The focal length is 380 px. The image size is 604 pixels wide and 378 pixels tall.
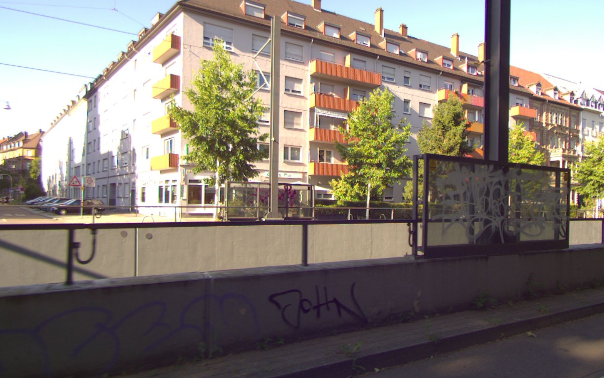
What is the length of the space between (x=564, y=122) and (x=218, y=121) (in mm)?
54663

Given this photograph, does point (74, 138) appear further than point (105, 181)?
Yes

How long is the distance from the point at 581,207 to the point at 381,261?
45281 mm

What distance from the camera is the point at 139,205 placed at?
36.7 metres

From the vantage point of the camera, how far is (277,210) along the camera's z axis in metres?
12.5

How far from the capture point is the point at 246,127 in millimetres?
21443

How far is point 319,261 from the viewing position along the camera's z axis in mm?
12724

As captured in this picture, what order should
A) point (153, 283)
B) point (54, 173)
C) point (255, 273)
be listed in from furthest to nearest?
point (54, 173), point (255, 273), point (153, 283)

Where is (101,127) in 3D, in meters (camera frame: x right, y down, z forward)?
(-24.92, -7.33, 48.31)

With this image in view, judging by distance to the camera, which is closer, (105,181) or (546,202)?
(546,202)

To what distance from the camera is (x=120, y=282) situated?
9.98 m

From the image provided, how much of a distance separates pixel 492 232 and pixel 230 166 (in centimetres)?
1660

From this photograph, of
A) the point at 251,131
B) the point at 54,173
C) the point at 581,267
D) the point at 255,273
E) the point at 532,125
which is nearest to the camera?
the point at 581,267

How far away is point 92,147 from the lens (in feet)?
170

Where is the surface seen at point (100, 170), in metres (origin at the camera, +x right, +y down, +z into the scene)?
(-25.09, -2.23, 48.17)

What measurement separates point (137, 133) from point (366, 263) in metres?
30.2

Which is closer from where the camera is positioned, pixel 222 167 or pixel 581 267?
pixel 581 267

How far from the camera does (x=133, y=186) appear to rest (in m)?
37.3

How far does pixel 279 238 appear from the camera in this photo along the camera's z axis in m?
12.1

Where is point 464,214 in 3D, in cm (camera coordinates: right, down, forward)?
(200, 30, 460)

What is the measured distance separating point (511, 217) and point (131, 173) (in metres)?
38.2

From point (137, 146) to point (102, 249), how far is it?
29.3m

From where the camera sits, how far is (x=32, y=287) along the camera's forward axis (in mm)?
9103
